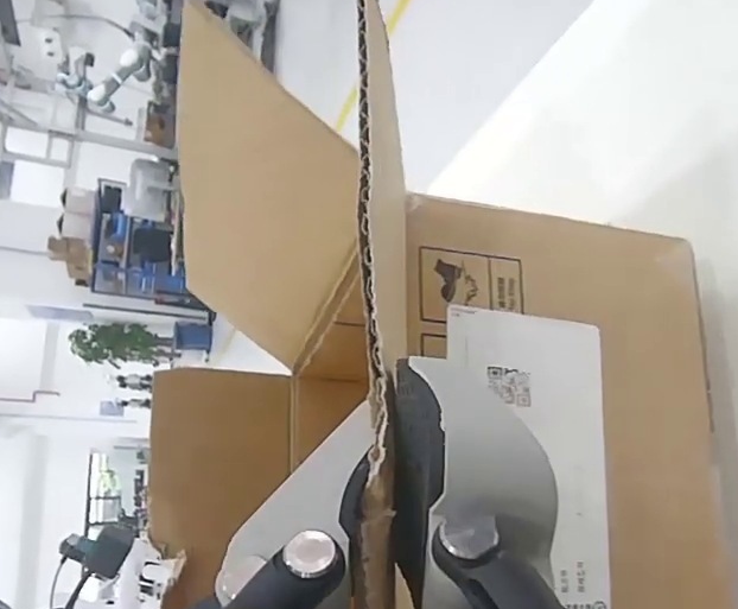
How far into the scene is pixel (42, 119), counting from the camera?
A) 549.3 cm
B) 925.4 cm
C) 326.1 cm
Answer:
A
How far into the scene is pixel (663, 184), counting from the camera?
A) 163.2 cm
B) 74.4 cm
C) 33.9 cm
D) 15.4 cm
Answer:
C
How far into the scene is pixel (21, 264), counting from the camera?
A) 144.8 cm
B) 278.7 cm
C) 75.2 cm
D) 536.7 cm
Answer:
D
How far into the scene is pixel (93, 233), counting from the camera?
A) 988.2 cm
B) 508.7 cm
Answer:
B
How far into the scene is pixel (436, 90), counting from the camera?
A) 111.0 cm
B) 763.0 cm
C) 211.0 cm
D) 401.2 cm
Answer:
C
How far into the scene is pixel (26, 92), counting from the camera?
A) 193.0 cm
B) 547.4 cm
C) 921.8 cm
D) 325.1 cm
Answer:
B
